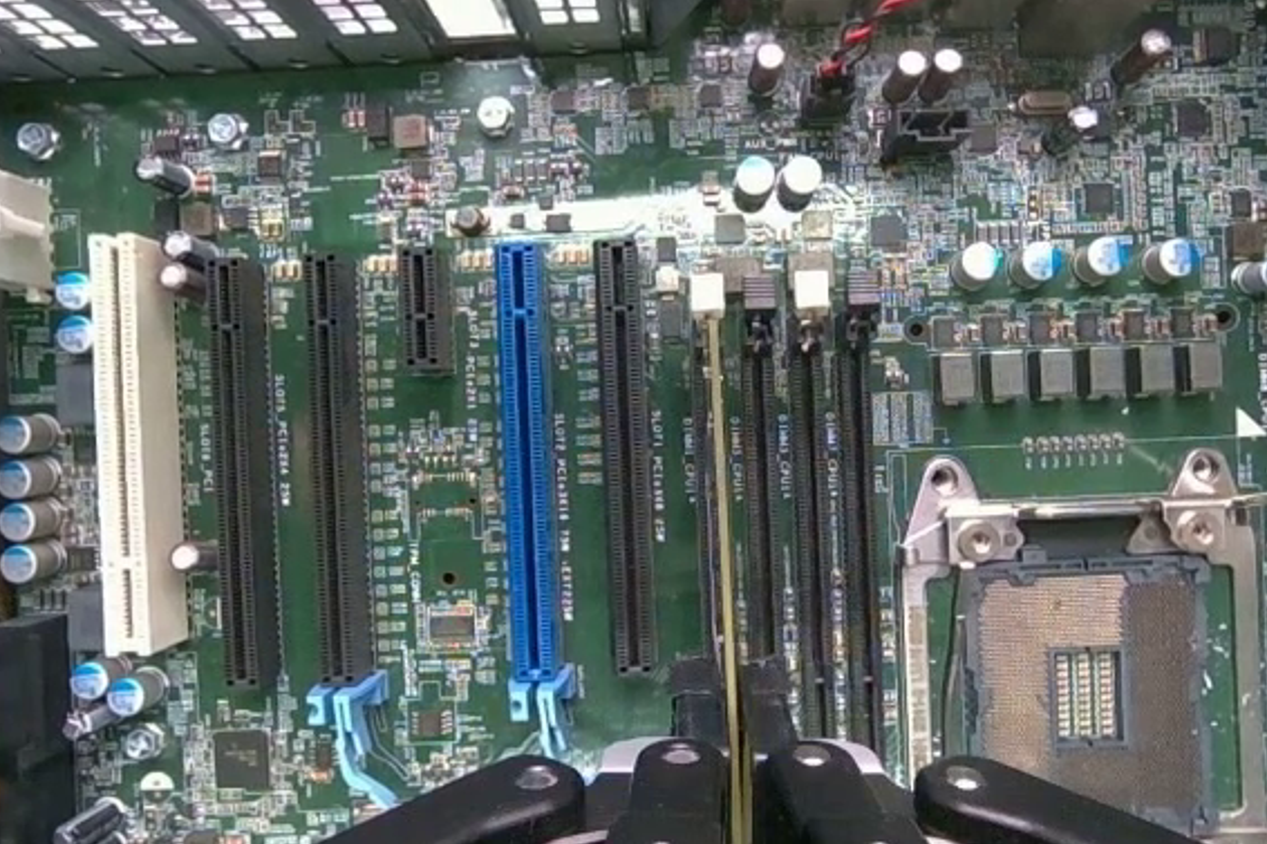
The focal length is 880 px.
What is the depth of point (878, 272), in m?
0.189
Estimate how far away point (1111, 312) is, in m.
0.189
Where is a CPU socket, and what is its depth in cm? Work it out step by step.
Position in the image: (1077, 679)
Endpoints: (966, 699), (1201, 694)
Size in the image = √((1201 - 966)² + (699 - 694)²) = 235 px
Actual size ≈ 5.1 cm
Depth = focal length × actual size / size in the image = 880 × 5.1 / 235 = 19.1 cm
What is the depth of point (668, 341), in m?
0.190
